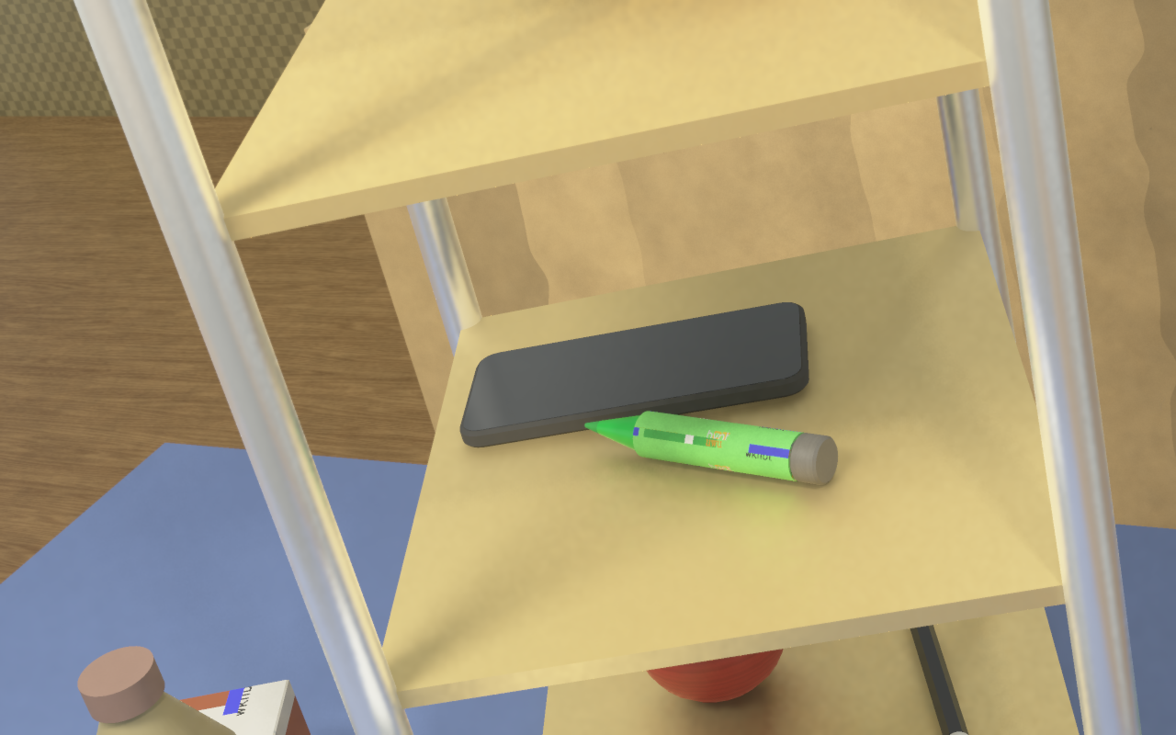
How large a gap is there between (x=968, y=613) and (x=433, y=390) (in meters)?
0.966

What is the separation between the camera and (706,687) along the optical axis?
835 mm

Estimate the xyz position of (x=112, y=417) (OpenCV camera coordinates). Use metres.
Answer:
(-0.925, 0.097, 3.560)

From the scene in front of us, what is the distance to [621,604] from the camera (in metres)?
0.637

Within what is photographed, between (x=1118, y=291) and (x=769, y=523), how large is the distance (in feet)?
1.956

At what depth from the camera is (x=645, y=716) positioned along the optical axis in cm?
86.7

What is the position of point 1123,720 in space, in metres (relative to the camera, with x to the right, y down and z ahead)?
(0.176, 0.116, 0.602)

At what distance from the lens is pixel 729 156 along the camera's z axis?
49.75 inches

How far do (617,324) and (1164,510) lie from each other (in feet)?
1.897

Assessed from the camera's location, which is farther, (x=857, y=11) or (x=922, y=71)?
(x=857, y=11)

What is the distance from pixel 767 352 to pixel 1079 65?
0.456 metres

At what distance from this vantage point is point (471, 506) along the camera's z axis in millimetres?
718

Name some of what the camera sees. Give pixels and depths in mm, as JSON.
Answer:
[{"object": "marker", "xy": [725, 446], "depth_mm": 684}]

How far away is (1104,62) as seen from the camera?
110.0 cm

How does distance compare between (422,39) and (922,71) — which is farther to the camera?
(422,39)

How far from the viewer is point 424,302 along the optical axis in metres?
1.477

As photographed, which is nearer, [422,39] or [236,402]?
[236,402]

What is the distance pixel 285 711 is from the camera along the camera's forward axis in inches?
33.28
